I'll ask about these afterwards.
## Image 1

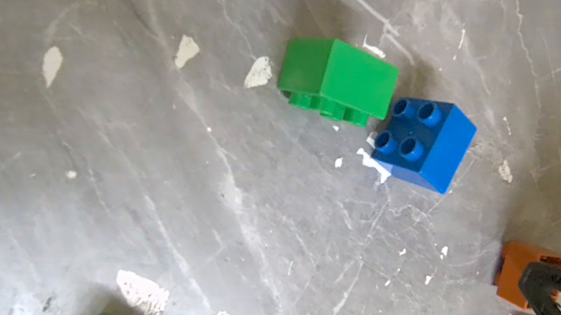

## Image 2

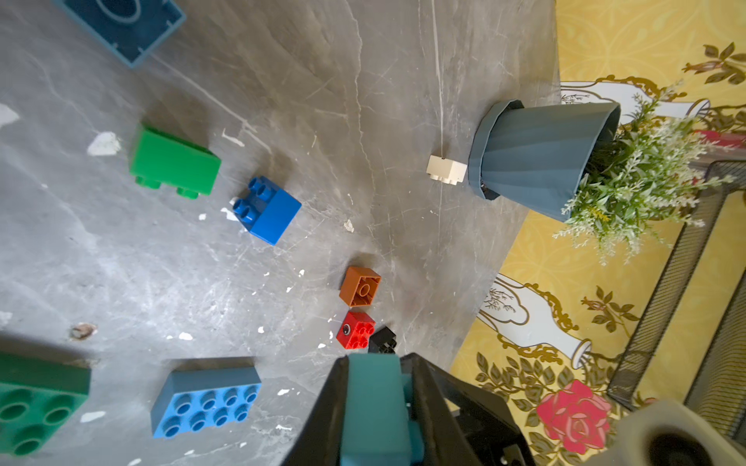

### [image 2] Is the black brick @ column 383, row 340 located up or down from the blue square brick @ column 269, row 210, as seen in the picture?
down

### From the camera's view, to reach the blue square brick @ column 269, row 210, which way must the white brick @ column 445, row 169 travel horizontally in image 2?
left

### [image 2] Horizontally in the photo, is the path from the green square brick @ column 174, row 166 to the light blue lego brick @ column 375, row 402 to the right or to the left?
right

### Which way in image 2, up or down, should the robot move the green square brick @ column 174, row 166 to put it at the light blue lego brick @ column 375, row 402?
down

